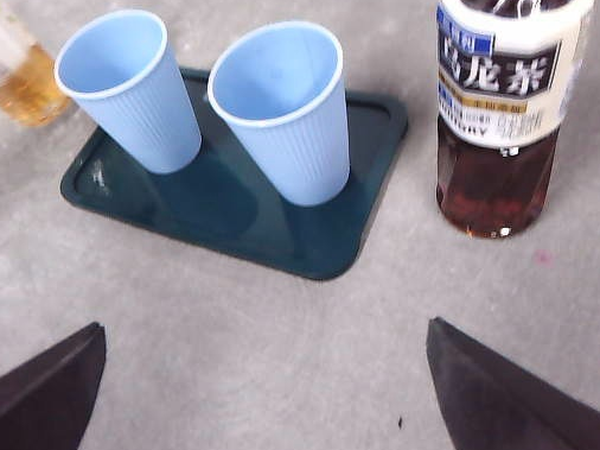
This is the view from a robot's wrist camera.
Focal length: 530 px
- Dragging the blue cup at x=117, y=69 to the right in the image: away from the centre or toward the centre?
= toward the centre
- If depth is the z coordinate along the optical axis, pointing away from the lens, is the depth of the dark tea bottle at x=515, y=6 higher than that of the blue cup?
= no
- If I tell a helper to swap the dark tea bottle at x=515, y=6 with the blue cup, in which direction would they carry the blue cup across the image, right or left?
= right
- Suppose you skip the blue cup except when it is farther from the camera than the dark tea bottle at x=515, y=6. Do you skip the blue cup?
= no
